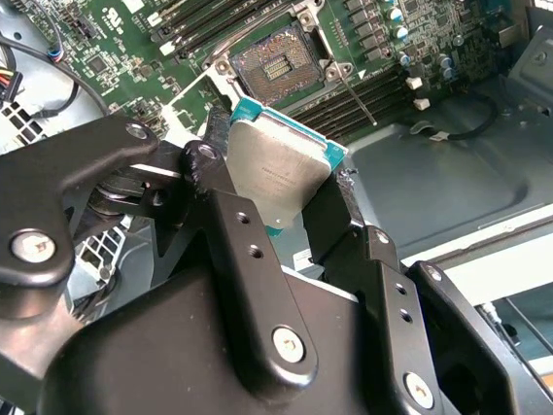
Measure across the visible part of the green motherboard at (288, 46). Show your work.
Real span ~ 32.5 cm
Edges: (65, 46), (490, 46)
Span in the image = 490 - 65 = 425 px
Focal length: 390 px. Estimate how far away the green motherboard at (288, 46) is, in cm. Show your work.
Depth = focal length * real span / span in the image = 390 * 32.5 / 425 = 29.8 cm
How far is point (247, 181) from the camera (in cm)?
14.4
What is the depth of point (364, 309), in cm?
9.1
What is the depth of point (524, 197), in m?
0.21
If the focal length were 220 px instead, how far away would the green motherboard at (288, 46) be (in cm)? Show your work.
Depth = focal length * real span / span in the image = 220 * 32.5 / 425 = 16.8 cm
